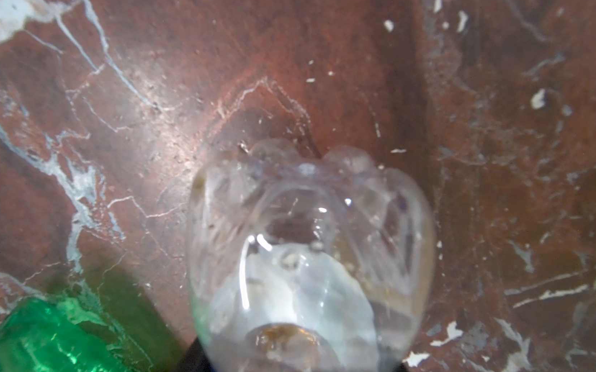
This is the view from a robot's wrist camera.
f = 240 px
Query: I want to know how far the spot at pixel (x=451, y=146) is from the camera.
Result: Approx. 10.1cm
Query: which one closer to camera, the spot at pixel (x=420, y=264) or the spot at pixel (x=429, y=21)?
Result: The spot at pixel (x=429, y=21)
Query: Let me know the depth of the spot at pixel (x=340, y=46).
Result: Approx. 8.8cm
